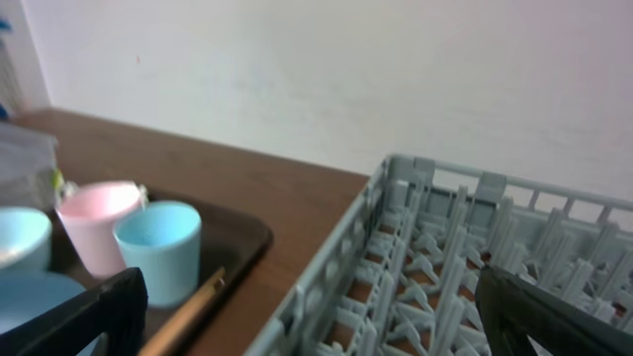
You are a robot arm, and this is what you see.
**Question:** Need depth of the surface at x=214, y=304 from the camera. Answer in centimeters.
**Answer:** 32.7

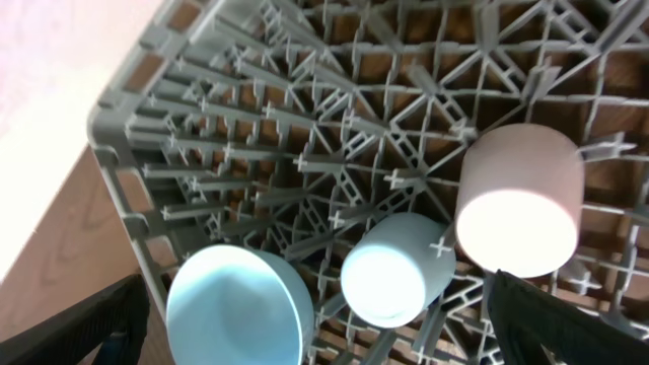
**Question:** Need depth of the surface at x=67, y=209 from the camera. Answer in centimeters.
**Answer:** 60.0

